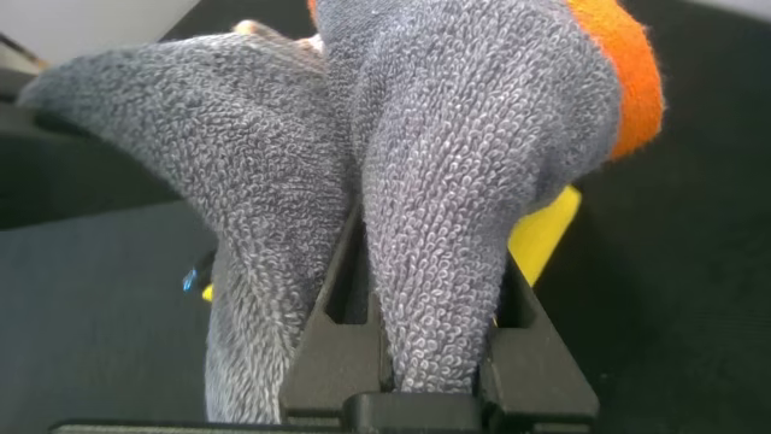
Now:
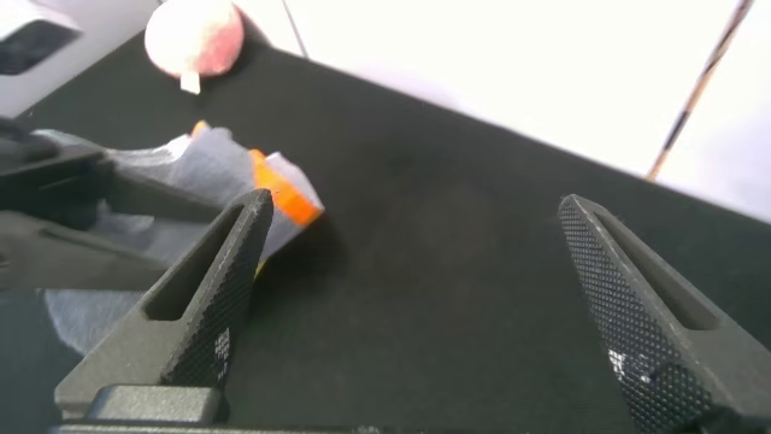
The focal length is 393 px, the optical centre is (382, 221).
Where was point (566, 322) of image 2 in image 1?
out of view
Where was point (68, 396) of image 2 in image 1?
on the gripper
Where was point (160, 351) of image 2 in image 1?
on the gripper
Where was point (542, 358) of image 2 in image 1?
out of view
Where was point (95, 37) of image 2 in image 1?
out of view
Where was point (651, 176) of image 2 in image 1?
out of view
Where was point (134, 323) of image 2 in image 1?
on the gripper
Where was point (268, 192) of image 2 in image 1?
moved
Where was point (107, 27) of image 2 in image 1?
out of view
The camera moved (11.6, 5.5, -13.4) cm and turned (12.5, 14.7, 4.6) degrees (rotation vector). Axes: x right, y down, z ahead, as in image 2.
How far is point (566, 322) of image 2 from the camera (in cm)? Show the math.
Same point in image 1: out of view, so can't triangulate
Estimated depth ≈ 25.5 cm
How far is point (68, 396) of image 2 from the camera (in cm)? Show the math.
Same point in image 1: it moves with the camera, so can't triangulate
Estimated depth ≈ 6.4 cm
